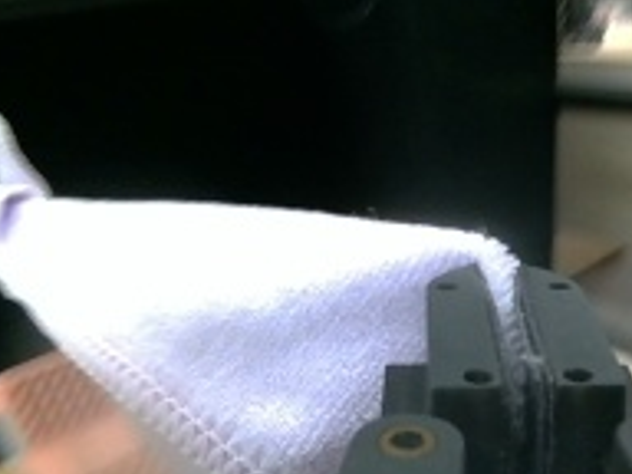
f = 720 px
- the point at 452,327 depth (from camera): 0.09 meters
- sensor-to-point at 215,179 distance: 1.27 meters
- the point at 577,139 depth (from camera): 1.80 meters
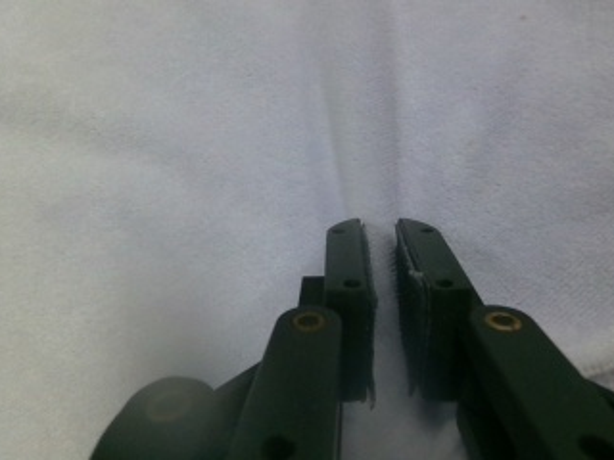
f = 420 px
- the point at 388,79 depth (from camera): 0.15 meters
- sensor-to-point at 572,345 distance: 0.09 meters
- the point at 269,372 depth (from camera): 0.06 meters
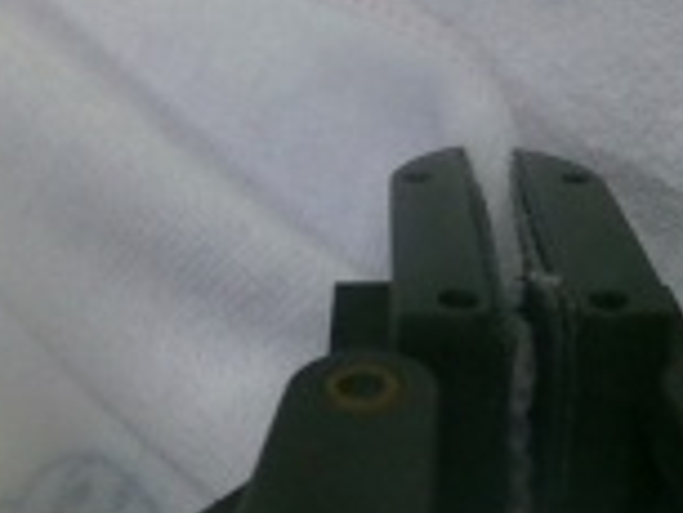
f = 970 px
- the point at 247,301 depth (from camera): 0.11 meters
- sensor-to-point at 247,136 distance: 0.13 meters
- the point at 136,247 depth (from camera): 0.12 meters
